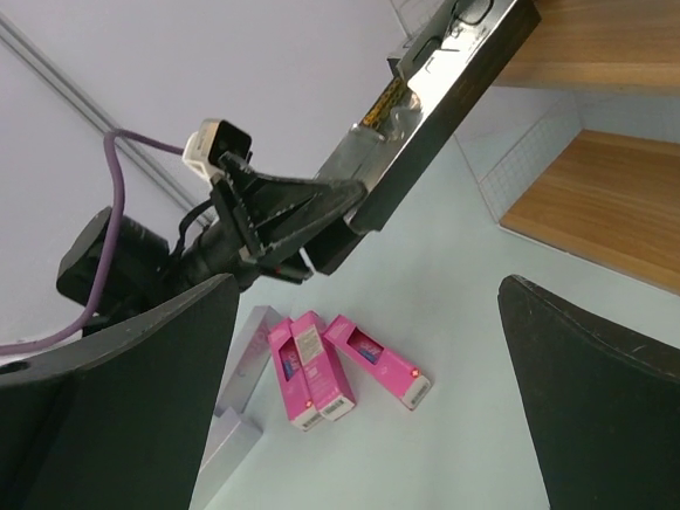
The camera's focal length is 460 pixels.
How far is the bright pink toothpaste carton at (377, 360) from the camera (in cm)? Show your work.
Physical span ≈ 3.4 cm
Edges: (368, 372), (387, 348)
Apparent span = √((387 − 368)² + (372 − 348)²) = 31 px
Distance = focal length × physical span ÷ apparent span = 460 × 3.4 ÷ 31 = 50.5 cm
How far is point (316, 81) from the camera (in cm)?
75.9
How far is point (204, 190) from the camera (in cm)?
105.2
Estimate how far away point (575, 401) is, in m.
0.10
